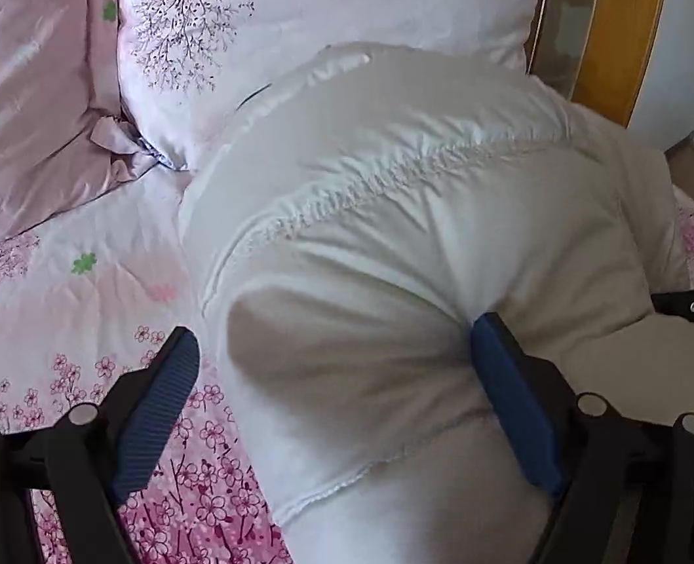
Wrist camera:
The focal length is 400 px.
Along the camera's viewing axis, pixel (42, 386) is 19 cm out.
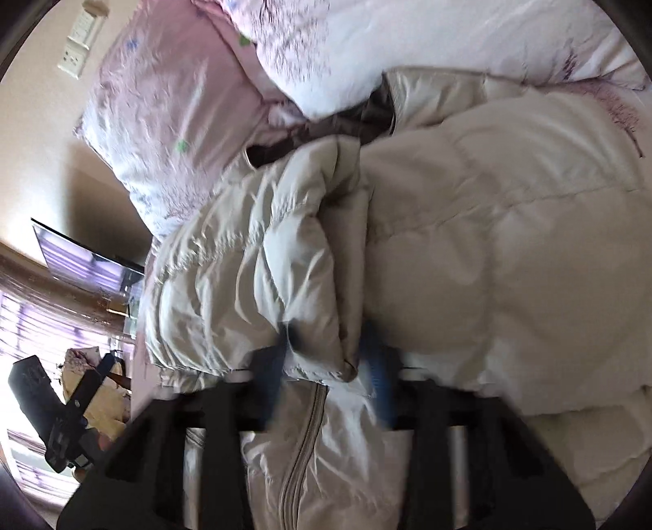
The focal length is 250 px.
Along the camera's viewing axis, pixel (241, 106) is 28 cm out.
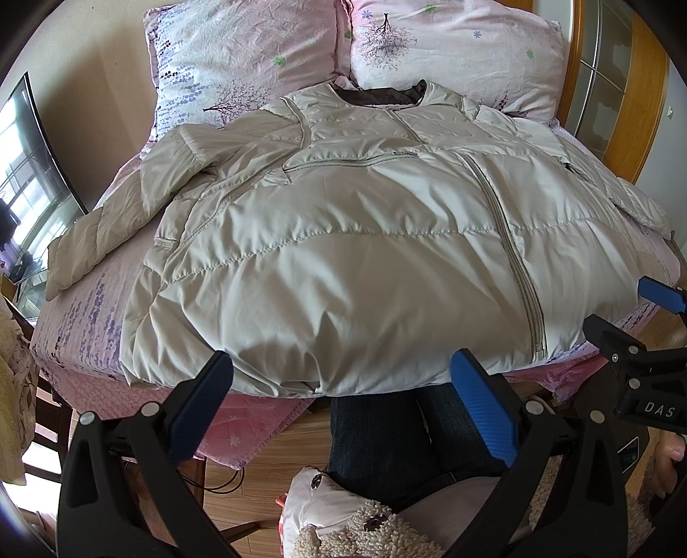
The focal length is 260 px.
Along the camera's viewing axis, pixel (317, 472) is 32 cm out.
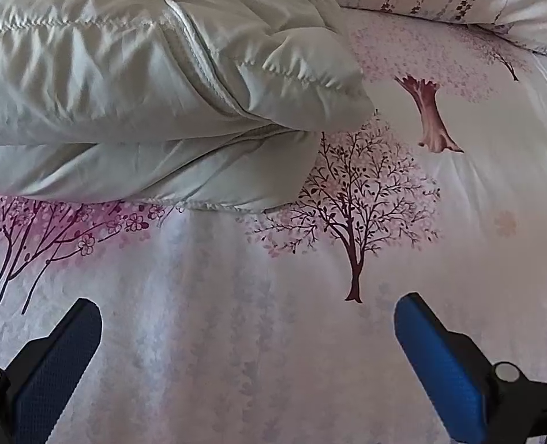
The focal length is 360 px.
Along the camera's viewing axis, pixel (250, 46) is 12 cm out.
